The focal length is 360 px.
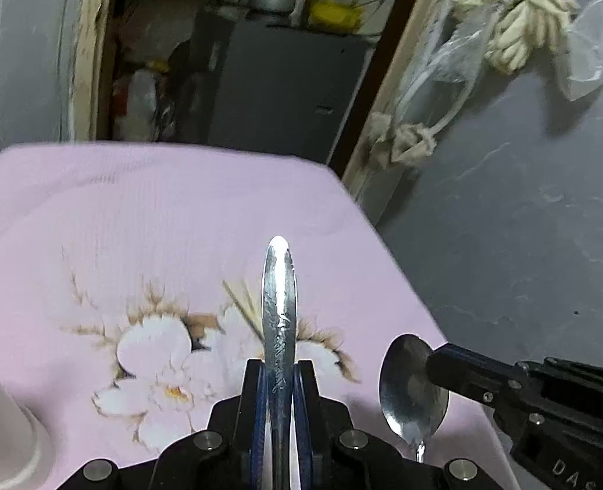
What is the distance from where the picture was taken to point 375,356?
28.7cm

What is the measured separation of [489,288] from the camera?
0.74 m

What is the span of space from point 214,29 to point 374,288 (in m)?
1.08

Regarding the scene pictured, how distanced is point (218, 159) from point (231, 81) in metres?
0.70

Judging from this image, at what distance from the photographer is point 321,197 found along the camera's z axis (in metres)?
0.46

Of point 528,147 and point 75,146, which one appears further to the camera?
point 528,147

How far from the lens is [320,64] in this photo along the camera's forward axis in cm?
109.2

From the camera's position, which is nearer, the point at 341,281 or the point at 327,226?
the point at 341,281

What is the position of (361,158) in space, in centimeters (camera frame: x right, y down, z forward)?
(16.6, -23.8, 95.6)

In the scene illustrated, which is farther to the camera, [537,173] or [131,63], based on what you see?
[131,63]

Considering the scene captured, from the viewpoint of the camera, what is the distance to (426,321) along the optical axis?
1.131 feet

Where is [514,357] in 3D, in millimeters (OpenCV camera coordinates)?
(472, 233, 659)

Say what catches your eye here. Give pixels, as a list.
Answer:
- metal spoon (279, 304)

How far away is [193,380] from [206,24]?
1286 millimetres

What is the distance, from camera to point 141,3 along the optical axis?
135.5 centimetres

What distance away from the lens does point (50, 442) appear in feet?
0.48

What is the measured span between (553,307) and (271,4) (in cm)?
131.5

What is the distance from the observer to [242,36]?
917 millimetres
